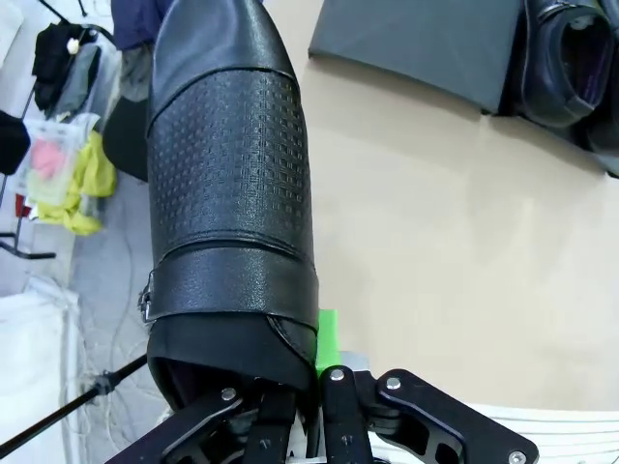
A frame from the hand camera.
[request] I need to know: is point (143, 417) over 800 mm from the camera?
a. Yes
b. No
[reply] a. Yes
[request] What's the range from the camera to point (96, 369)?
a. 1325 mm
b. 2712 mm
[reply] a. 1325 mm
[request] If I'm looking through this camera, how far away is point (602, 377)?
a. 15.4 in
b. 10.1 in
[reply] a. 15.4 in
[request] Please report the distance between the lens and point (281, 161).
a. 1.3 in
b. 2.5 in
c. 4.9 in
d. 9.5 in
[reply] c. 4.9 in
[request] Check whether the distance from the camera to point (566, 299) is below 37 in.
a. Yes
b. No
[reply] a. Yes
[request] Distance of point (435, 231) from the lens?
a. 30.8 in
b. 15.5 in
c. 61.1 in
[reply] b. 15.5 in
